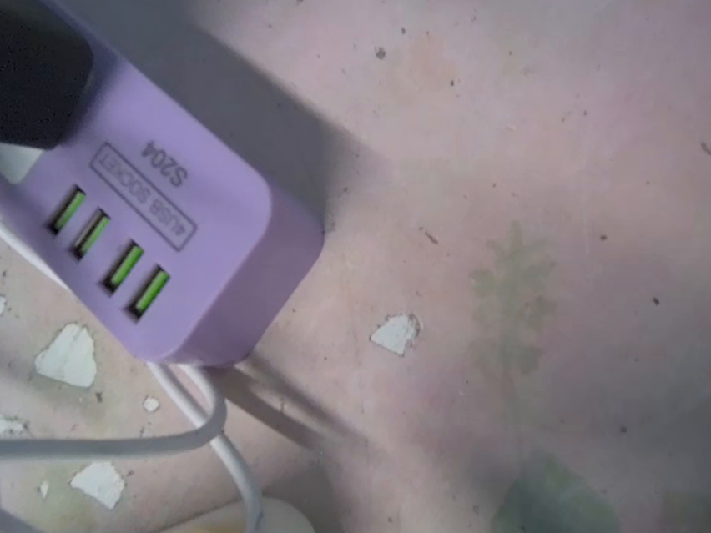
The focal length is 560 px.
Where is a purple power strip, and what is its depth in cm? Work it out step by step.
Pixel: (207, 228)
Edge pixels: (34, 251), (165, 94)
Apparent span = sqrt((165 - 34)^2 + (251 - 94)^2) = 204 px
Physical span: about 4.8 cm
Distance = focal length * physical span / apparent span = 560 * 4.8 / 204 = 13.2 cm
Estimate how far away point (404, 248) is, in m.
0.150
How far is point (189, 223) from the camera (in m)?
0.129
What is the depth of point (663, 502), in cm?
12.9
